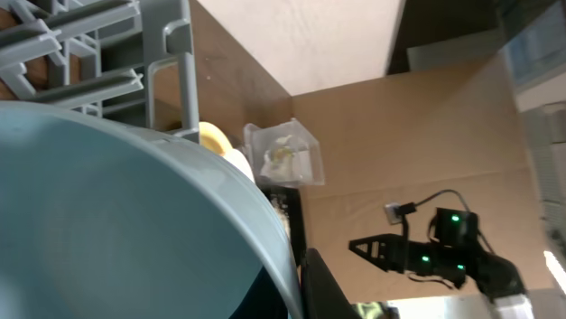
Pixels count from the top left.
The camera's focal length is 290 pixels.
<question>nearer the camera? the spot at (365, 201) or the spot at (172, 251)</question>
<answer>spot at (172, 251)</answer>
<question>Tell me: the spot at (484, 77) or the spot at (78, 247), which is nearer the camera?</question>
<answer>spot at (78, 247)</answer>
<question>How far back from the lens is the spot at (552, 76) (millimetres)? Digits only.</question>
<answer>1974</answer>
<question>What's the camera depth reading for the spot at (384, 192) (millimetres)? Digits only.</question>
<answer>1049</answer>
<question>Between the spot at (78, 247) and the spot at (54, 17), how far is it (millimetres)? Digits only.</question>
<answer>175</answer>
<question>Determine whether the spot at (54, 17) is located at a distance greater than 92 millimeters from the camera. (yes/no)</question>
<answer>yes</answer>
